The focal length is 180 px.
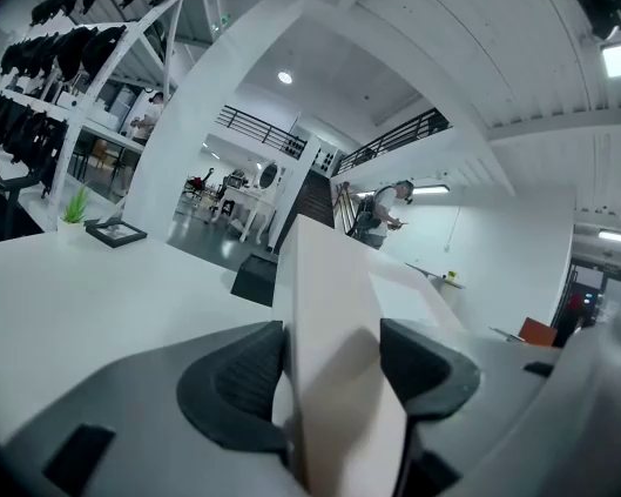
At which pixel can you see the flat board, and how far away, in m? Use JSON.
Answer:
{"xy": [325, 275], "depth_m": 0.116}

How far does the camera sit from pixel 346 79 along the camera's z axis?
437.3 cm

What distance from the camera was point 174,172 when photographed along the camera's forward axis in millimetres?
863

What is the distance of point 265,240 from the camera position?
349.0 centimetres

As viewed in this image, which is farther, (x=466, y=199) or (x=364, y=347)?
(x=466, y=199)

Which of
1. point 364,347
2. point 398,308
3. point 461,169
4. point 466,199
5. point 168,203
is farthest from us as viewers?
point 466,199

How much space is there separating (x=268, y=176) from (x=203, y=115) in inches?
100.21

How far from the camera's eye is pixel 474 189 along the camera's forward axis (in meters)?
2.390

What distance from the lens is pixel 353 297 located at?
0.377 ft

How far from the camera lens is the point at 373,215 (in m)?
1.800

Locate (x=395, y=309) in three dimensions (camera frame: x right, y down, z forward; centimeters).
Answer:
(6.2, 4.6, 12.0)

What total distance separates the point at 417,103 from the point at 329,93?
3.243m

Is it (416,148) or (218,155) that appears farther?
(218,155)

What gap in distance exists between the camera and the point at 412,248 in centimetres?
348.1

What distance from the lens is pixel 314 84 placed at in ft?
16.022

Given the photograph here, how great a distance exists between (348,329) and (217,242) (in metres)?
2.721

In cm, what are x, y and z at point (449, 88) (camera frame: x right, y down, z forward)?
(129.5, -153.0, 100.1)

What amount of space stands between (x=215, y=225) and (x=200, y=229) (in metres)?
0.603
